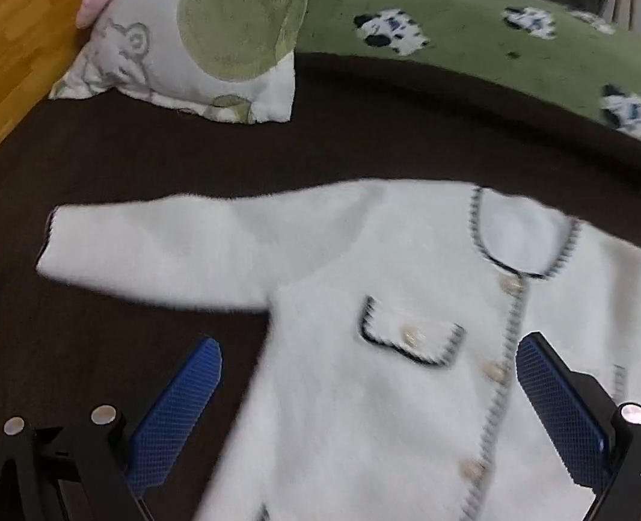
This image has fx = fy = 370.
Input: Which is farther away in this picture, the spot at pixel column 621, row 100 or the bedcover at pixel column 128, row 155?
Output: the bedcover at pixel column 128, row 155
Input: From where this photo was taken, how far away is the cardigan at pixel column 399, row 372 in millimeters?
Output: about 354 mm
Input: Given the spot at pixel column 405, row 278 and the spot at pixel column 276, row 172, return the one farther from the camera.
Output: the spot at pixel column 276, row 172
Input: Distance, the spot at pixel column 405, row 278 to the cardigan at pixel column 399, row 372 in millimeters?
Output: about 105 mm
Input: what is distance of the spot at pixel column 496, row 307 to the camera
Report lengths in millimeters.
Output: about 377 mm
Input: Tell me if the spot at pixel column 86, row 301 is nearer to the camera than 800 mm.
Output: yes
Input: how far away is the spot at pixel column 153, row 443 from the camera in this shot
Report lengths in millimeters.
Output: about 75 mm
